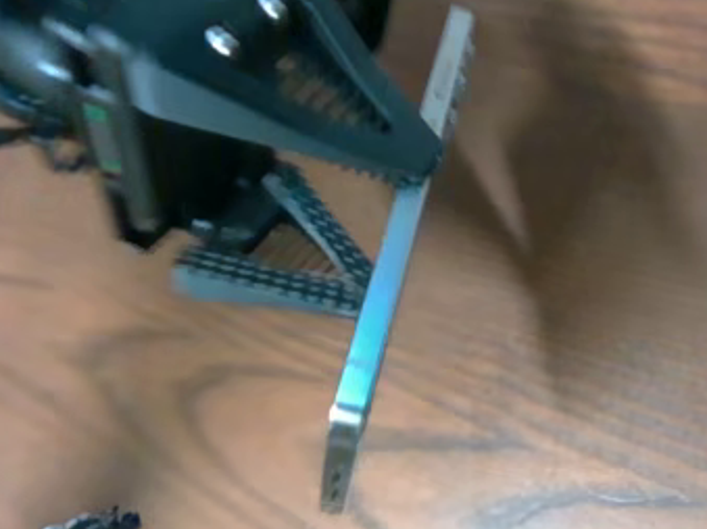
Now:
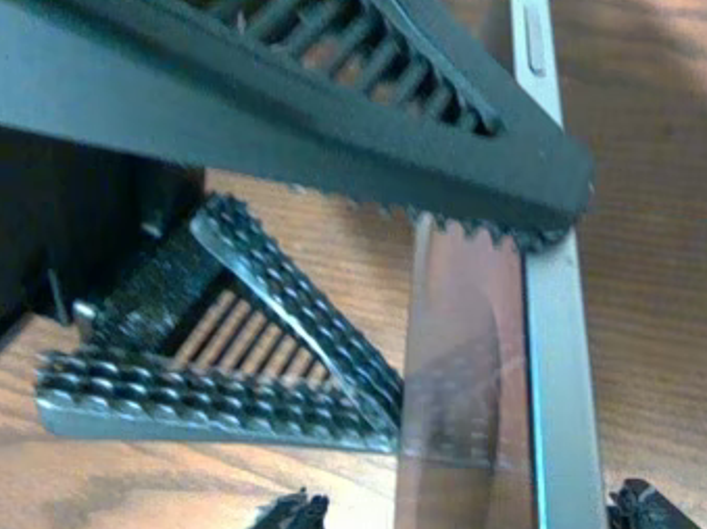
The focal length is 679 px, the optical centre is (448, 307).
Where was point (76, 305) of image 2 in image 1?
[194, 221]
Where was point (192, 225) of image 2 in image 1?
[265, 181]
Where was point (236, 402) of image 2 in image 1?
[280, 281]
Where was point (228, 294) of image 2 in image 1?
[283, 224]
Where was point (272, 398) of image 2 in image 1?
[302, 281]
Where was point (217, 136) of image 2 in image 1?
[258, 134]
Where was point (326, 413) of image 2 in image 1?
[334, 293]
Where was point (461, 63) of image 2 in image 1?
[381, 99]
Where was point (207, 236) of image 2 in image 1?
[273, 187]
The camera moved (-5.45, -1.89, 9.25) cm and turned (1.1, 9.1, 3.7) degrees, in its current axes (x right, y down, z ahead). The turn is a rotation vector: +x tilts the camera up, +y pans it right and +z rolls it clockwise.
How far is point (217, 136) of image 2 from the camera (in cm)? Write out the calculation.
Match in image 1: (258, 134)
Lens distortion: small
With the camera's turn undone = (258, 134) rotated by (-1.1, -9.1, -3.7) degrees = (125, 155)
Shift in x = 125 - 217 = -92 px
Pixels from centre = 125 - 448 = -323 px
Depth = (focal length * move right - pixels from centre * move ahead) / shift = (679 * (-5.45) - (-323) * 9.25) / (-92) = (-3700.55 - (-2987.75)) / (-92) = -712.8 / (-92) = 7.7 cm
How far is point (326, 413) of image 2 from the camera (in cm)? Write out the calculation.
Match in image 1: (334, 293)
Lens distortion: small
With the camera's turn undone = (334, 293) rotated by (-1.1, -9.1, -3.7) degrees = (219, 317)
Shift in x = 219 - 326 = -107 px
Pixels from centre = 219 - 448 = -229 px
Depth = (focal length * move right - pixels from centre * move ahead) / shift = (679 * (-5.45) - (-229) * 9.25) / (-107) = (-3700.55 - (-2118.25)) / (-107) = -1582.3 / (-107) = 14.8 cm
